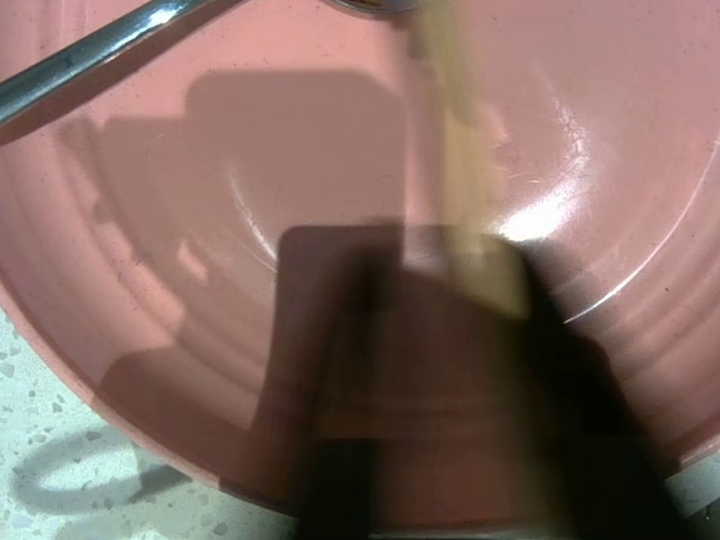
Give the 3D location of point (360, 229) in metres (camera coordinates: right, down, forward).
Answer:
(0.000, -0.008, 0.127)

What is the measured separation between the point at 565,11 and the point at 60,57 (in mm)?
107

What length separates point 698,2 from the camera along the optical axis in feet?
0.407

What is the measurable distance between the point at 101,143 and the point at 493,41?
90 mm

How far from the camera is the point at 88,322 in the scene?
12.6cm

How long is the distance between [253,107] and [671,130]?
0.310ft

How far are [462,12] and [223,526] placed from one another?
13.6 centimetres

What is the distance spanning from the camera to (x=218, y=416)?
0.419 ft

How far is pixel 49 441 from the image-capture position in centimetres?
14.9

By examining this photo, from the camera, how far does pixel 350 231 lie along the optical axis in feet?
0.417

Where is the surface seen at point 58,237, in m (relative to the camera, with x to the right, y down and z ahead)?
(-0.064, -0.007, 0.129)

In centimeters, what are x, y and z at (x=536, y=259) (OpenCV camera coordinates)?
(3.7, -0.2, 12.3)

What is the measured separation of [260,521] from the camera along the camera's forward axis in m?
0.147

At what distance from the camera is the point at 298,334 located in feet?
0.421

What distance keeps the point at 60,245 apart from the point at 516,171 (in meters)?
0.100

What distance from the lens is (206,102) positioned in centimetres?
13.7

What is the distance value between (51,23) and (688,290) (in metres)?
0.150

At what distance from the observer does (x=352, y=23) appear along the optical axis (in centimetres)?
13.3
